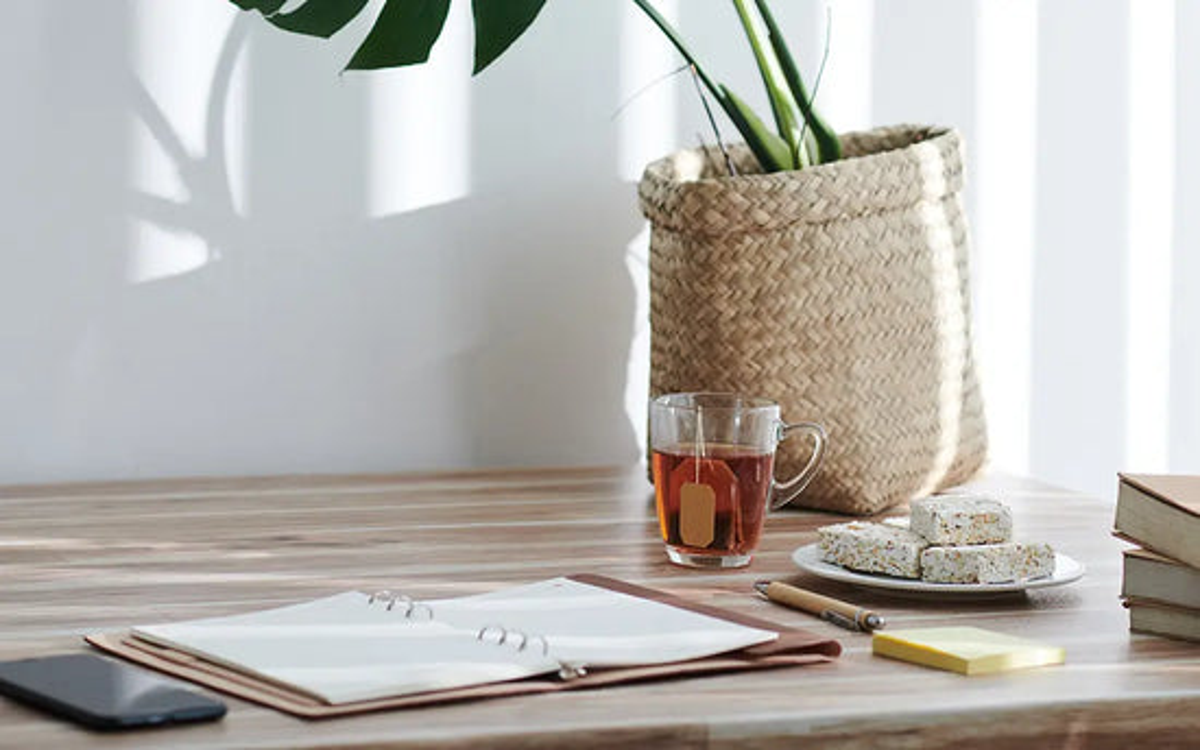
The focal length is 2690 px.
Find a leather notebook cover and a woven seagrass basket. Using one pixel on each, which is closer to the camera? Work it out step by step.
Leather notebook cover: pixel (308, 705), depth ~ 120.2 cm
Woven seagrass basket: pixel (828, 306), depth ~ 168.0 cm
Comparison: 120.2 < 168.0
Answer: leather notebook cover
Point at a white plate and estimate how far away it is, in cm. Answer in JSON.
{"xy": [926, 587], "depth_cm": 140.6}
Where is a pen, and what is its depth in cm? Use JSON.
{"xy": [821, 607], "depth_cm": 138.6}
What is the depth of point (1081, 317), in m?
2.026
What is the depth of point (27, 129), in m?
1.769
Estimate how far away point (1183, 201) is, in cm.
205.2
